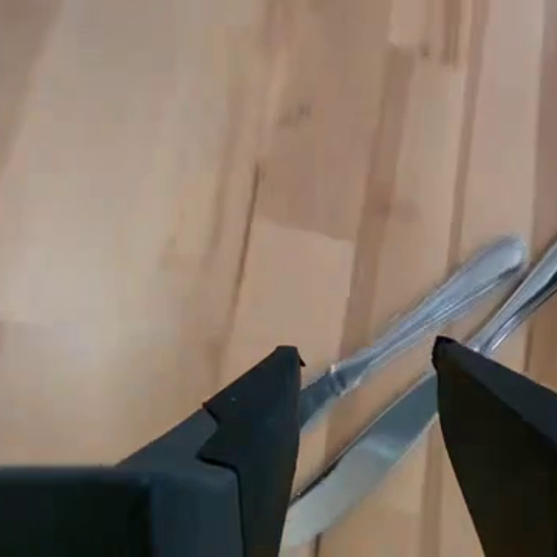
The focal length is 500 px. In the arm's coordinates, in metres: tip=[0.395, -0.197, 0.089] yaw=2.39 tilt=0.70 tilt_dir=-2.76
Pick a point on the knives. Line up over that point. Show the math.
Knives: at (451, 316)
Spot straight below the gripper: (280, 393)
Offset right in the image ~ 0.073 m
Offset up in the image ~ 0.033 m
Image right, in the arm's axes = (cos(yaw), sin(yaw)) = (cos(2.39), sin(2.39)) = (-0.731, 0.683)
Image up, in the arm's axes = (-sin(yaw), cos(yaw)) = (-0.683, -0.731)
Move = offset right * image right + offset up * image up = 0.073 * (-0.731, 0.683) + 0.033 * (-0.683, -0.731) = (-0.076, 0.026) m
Goal = tip + move = (0.395, -0.197) + (-0.076, 0.026) = (0.319, -0.171) m
Length of the move = sqrt((-0.076)**2 + 0.026**2) = 0.080 m
Lined up before moving (within 0.02 m)? 0.080 >= 0.02, so no
